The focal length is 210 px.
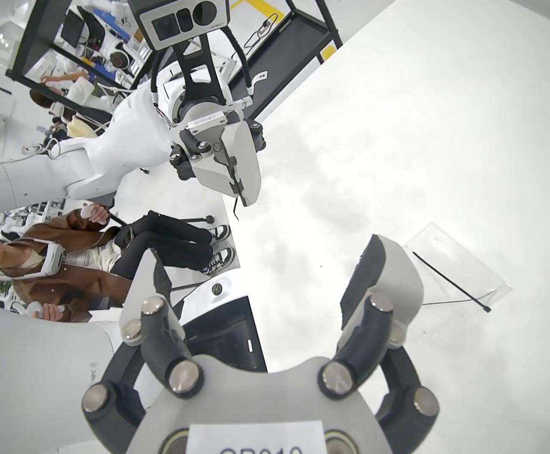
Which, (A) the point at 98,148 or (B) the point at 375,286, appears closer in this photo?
(B) the point at 375,286

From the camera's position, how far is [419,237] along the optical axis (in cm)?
25.7

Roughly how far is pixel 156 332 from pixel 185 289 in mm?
1221

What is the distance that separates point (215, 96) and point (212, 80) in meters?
0.018

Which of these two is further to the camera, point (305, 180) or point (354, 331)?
point (305, 180)

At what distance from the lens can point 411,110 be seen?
298mm

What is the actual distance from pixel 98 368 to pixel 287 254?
0.375 metres

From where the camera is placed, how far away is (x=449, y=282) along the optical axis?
22.8 cm

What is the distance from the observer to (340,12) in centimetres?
127.0

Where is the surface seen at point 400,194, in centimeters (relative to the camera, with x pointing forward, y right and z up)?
(28.2, 18.0, 4.1)

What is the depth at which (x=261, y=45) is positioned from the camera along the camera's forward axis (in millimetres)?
860

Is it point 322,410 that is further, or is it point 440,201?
point 440,201

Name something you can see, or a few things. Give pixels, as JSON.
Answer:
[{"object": "zip tie", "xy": [235, 207]}, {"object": "clear tray", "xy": [455, 275]}]

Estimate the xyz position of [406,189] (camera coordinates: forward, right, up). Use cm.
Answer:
(27.9, 18.7, 4.7)

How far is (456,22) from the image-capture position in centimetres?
28.5

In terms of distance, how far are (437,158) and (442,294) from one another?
0.174m

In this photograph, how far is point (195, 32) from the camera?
14.4 cm

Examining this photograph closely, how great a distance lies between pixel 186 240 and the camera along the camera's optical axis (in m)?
1.049
